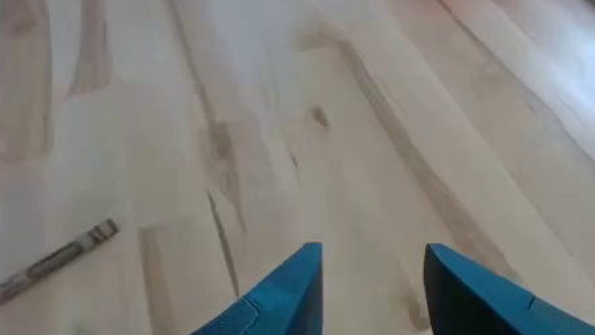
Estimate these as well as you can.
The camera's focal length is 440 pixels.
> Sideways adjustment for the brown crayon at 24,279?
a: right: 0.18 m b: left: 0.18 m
b: left: 0.18 m
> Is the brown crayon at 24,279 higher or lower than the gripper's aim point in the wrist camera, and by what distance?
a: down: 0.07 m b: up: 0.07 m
a: down: 0.07 m
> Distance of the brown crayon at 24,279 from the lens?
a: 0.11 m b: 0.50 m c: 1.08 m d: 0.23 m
d: 0.23 m
